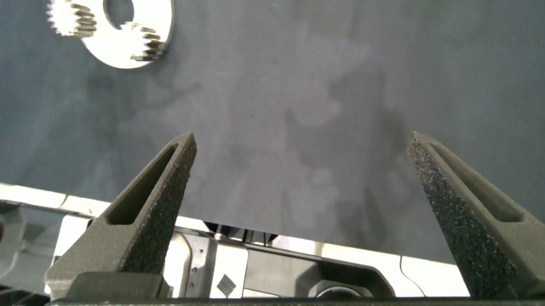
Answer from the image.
Could you tell me how far apart the disc at <106, 47> and the spot at pixel <32, 162> really are? Answer in a sentence. The Euclidean distance from the disc at <106, 47> to the spot at pixel <32, 162> measures 251 millimeters.
The disc at <106, 47> further away than the spot at pixel <519, 52>? (yes/no) yes
Estimate the camera's range to the spot at pixel <241, 81>. Tell me briefly. The spot at pixel <241, 81> sits 324 millimeters from the camera.
i need the depth for the spot at pixel <77, 166>
Tell me briefly. The depth of the spot at pixel <77, 166> is 422 millimeters.
Tell me how far into the scene the spot at pixel <352, 140> sits, measured from the camera. Answer in a sentence. Relative to the camera, the spot at pixel <352, 140> sits at a depth of 312 millimeters.
Find the real distance, not the image one, between the spot at pixel <77, 166> and the spot at pixel <352, 140>. Answer in a sentence. The spot at pixel <352, 140> lies at a distance from the spot at pixel <77, 166> of about 407 millimeters.
What is the distance between the camera and the spot at pixel <32, 162>? Answer in a sentence. The spot at pixel <32, 162> lies at roughly 441 millimeters from the camera.
